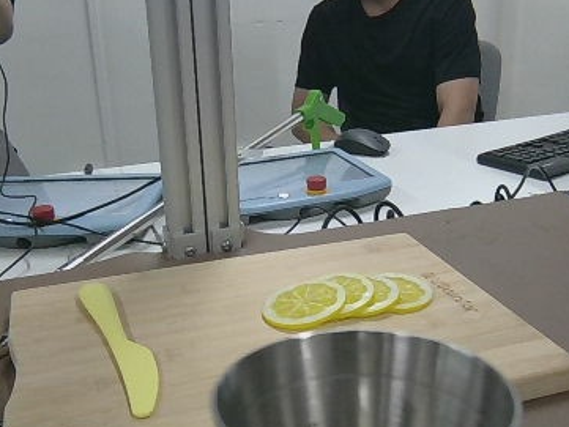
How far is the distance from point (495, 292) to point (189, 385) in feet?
0.874

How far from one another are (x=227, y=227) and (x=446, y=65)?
1277 mm

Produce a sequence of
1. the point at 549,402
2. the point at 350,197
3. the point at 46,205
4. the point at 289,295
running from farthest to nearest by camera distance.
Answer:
the point at 350,197 → the point at 46,205 → the point at 289,295 → the point at 549,402

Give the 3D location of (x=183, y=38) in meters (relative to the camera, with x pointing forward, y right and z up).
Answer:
(0.578, -0.078, 0.135)

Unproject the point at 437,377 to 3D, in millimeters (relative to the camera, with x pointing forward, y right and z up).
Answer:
(136, 29, -31)

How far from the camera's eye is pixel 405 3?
1.803 meters

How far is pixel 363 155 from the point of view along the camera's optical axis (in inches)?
52.90

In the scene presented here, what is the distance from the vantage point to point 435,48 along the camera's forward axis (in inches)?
70.50

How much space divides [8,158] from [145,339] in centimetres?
99.1

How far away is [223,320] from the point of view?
499 mm

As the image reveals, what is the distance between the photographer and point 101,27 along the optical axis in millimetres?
2424

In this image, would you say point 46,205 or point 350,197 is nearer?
point 46,205

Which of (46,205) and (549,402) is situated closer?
(549,402)

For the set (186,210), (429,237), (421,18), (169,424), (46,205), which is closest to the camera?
(169,424)

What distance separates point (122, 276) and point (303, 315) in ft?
0.544

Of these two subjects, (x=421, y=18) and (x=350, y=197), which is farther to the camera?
(x=421, y=18)

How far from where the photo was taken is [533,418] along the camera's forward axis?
41.2 centimetres

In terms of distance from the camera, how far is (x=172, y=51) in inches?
22.80

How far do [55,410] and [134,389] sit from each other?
0.044 metres

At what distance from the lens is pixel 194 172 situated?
2.013 ft

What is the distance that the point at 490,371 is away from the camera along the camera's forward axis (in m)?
0.127

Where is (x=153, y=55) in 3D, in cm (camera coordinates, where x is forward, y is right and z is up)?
(58.3, -10.2, 12.3)

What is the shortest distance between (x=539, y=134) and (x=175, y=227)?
101.8cm
